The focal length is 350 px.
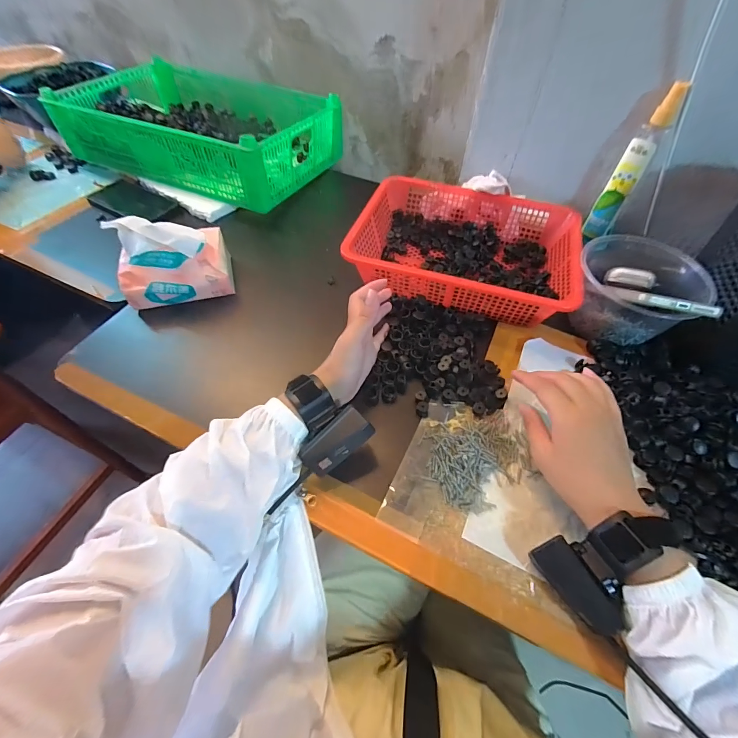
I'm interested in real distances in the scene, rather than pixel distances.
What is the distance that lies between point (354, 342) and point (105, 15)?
3.694ft

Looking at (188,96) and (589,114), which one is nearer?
(589,114)

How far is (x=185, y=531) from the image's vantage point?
0.277 metres

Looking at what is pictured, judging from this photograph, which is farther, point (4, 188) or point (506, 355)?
point (4, 188)

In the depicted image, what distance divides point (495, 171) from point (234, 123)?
0.569 m

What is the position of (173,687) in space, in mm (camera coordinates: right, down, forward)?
(-137, 222, 246)

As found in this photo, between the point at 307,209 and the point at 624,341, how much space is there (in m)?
0.578

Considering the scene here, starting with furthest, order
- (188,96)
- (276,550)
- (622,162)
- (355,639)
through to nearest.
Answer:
(188,96)
(622,162)
(355,639)
(276,550)

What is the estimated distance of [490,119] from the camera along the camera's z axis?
1.824 feet

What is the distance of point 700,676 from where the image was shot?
224 mm

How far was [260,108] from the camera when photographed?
75.0 centimetres

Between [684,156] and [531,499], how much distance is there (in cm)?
59.3

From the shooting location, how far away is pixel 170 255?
0.469 meters

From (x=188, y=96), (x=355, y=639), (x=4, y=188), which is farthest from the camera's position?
(x=188, y=96)

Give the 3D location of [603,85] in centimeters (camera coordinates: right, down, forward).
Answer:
(33.0, -39.9, 49.5)

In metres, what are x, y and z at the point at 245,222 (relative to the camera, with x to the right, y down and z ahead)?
(-0.222, -0.264, 0.635)

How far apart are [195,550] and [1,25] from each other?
1.538 meters

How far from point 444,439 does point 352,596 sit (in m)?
0.229

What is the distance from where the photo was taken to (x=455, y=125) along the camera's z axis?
2.198 ft

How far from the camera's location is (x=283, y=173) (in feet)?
2.045

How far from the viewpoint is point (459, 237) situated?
1.855 ft

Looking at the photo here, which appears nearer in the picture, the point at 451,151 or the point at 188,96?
the point at 451,151

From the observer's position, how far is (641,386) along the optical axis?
15.86 inches
